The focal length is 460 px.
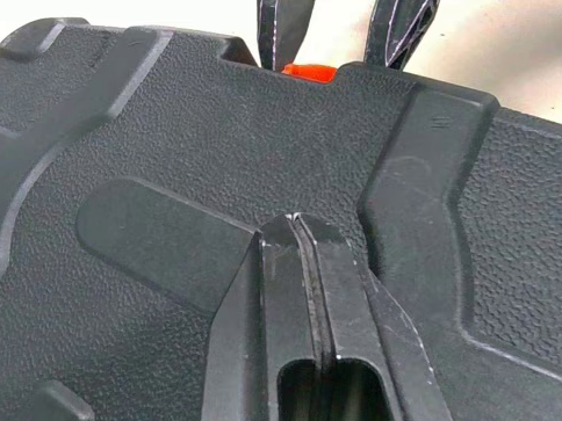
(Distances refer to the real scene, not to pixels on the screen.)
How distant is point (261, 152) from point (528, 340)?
0.273 ft

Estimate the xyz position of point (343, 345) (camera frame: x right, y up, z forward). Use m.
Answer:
(0.008, -0.018, 0.062)

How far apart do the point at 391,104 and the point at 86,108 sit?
10.4 centimetres

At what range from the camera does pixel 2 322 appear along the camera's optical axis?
0.130 meters

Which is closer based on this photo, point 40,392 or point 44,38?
point 40,392

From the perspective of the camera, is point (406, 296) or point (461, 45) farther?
point (461, 45)

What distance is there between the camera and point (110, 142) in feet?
0.498

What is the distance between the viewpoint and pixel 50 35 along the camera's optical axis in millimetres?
177

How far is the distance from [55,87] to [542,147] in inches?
6.40

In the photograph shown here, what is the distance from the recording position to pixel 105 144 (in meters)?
0.152

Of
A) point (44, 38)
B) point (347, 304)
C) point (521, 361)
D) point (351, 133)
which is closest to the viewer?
point (347, 304)

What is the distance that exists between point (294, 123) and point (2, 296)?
0.103 m

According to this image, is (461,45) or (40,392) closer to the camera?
(40,392)

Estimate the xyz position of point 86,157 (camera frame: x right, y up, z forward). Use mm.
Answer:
(-66, 18, 151)

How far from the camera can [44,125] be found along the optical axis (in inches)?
6.25

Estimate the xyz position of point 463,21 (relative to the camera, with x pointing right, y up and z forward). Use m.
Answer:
(0.072, 0.075, 0.184)

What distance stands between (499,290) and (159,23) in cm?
18.0

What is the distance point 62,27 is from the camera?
0.178 m

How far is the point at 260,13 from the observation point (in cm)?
15.0

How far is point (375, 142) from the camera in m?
0.133

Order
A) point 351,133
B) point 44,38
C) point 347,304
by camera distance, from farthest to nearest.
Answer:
point 44,38
point 351,133
point 347,304

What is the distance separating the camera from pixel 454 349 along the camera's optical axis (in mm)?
106

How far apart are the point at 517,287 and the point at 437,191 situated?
30 millimetres
